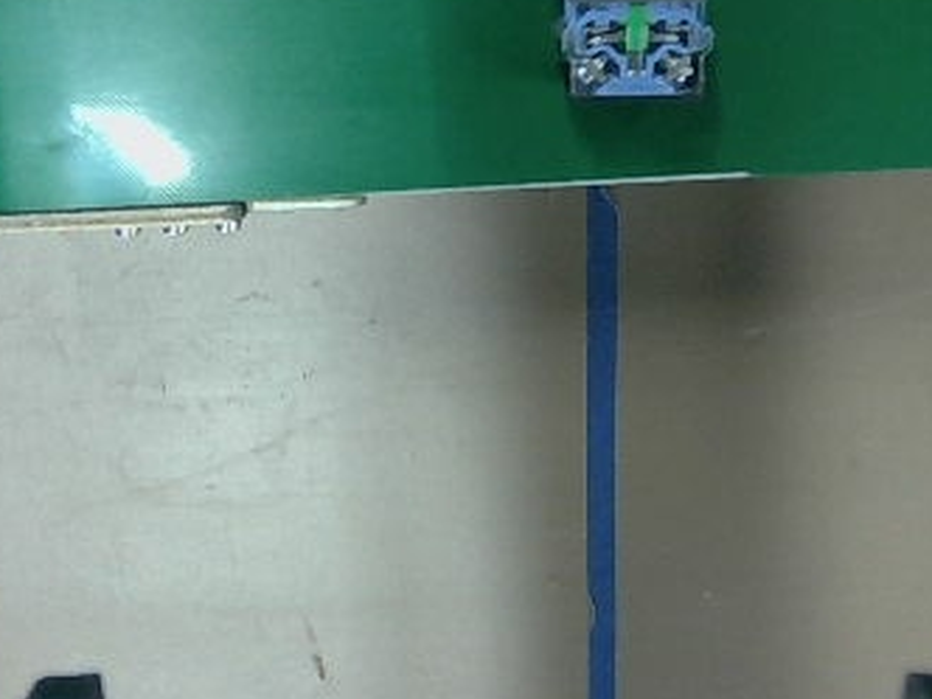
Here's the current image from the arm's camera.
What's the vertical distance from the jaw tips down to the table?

27.9 cm.

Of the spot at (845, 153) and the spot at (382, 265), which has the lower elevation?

The spot at (382, 265).

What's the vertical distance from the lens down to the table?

42.4 cm.

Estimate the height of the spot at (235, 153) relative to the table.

6.8 cm.

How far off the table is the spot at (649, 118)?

6.8 cm.

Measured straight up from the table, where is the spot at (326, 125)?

6.8 cm.

